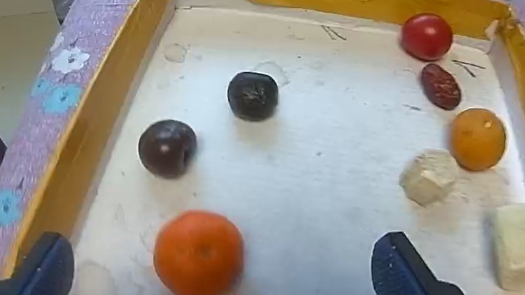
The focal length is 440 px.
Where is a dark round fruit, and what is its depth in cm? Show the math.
Location: (165, 146)
Endpoints: (153, 173), (179, 122)
Size in pixels = sqrt((179 - 153)**2 + (173 - 122)**2) = 57 px
Actual size ~ 2.6 cm
Distance from the camera = focal length * actual size / size in pixels = 440 * 2.6 / 57 = 20.1 cm
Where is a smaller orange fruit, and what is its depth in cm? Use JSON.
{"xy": [476, 130], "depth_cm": 19.3}
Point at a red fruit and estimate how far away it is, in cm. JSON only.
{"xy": [428, 36], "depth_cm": 24.1}
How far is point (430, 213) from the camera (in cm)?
19.2
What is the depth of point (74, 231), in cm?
18.4
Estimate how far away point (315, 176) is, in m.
0.21
